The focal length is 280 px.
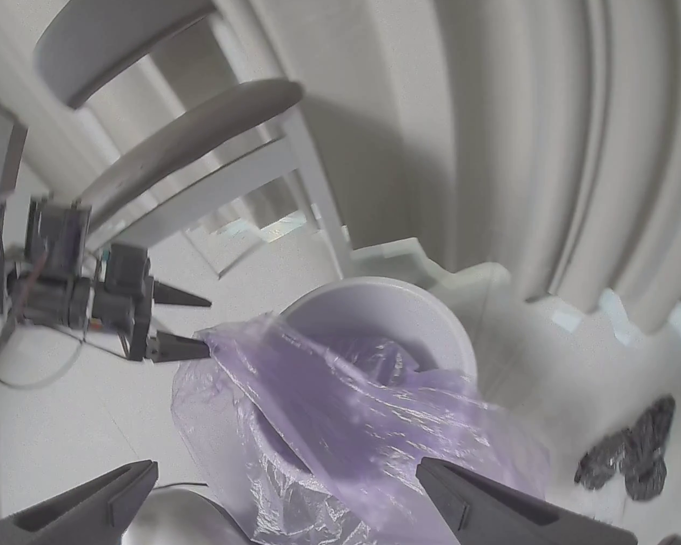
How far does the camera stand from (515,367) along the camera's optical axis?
442mm

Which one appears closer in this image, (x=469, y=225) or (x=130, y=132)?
(x=469, y=225)

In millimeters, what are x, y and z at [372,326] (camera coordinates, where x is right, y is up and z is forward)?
(42, -69, 363)

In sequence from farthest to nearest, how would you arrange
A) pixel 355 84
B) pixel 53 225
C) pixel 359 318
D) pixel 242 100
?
pixel 355 84 > pixel 359 318 > pixel 242 100 > pixel 53 225

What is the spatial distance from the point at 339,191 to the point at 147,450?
718mm

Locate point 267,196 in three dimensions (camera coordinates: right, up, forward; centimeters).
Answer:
(-20.5, 22.6, 79.9)

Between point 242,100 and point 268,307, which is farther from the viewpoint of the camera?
point 268,307

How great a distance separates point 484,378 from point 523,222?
0.26 metres

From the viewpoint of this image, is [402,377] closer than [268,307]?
Yes

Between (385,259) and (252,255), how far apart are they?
1.321ft

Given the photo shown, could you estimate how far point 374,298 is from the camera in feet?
1.09

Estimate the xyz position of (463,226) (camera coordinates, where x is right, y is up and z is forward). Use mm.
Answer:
(224, 86, 506)

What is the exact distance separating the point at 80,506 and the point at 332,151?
1.875 ft

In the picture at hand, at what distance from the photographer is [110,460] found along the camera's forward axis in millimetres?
433

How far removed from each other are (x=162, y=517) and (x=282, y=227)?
0.81 m

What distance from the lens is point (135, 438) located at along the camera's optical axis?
1.542ft

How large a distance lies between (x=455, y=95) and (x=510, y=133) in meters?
0.10

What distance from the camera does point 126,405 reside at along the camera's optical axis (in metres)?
0.54

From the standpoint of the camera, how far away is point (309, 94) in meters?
0.44

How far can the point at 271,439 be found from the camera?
0.711ft

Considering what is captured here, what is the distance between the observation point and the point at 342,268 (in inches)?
17.37

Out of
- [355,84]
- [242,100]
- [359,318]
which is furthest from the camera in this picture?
[355,84]

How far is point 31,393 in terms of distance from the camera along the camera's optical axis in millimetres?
665
